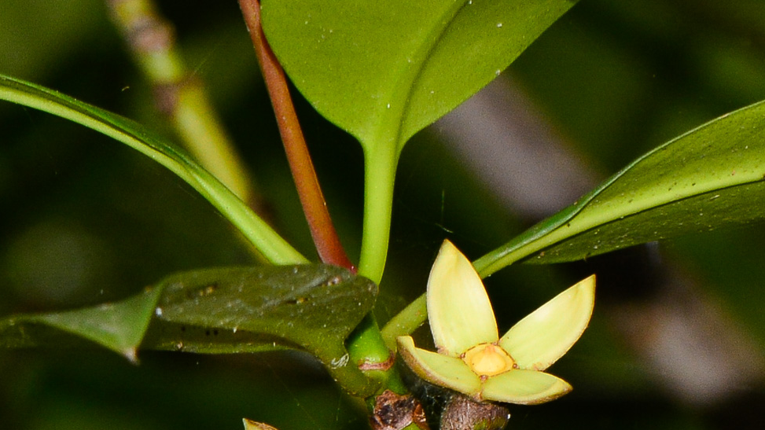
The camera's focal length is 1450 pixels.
**Pick the farther one: the green stem at (376, 208) or the elongated leaf at (215, 316).**
green stem

**What distance separates the thin brown twig at (288, 124) from the camera? Report lengths in m. No need to be exact. Leave out the unit.**
0.16

**What's the straight distance from the elongated leaf at (215, 316) over to the thin brown twig at (288, 124)? Report lengths in m. No need to be exact. Leave out the unit.**
0.03

